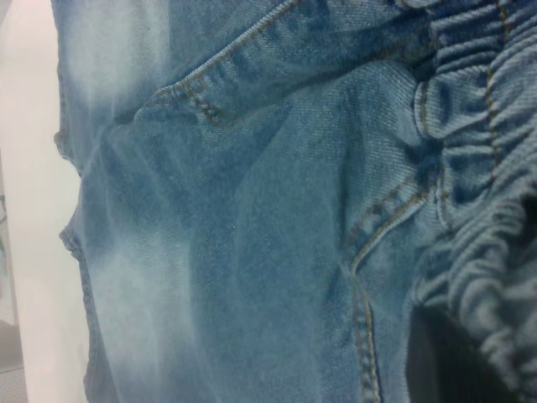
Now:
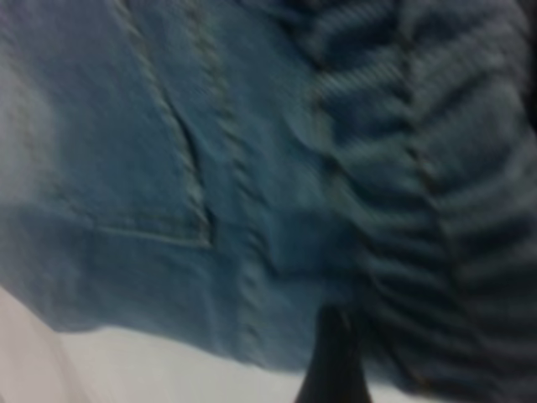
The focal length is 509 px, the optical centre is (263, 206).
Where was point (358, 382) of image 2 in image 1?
on the gripper
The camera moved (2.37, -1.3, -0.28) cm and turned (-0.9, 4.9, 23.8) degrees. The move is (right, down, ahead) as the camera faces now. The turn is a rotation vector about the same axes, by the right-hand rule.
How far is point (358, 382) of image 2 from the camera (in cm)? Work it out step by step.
Same point in image 1: it moves with the camera, so can't triangulate
Depth by eye ≈ 9.1 cm
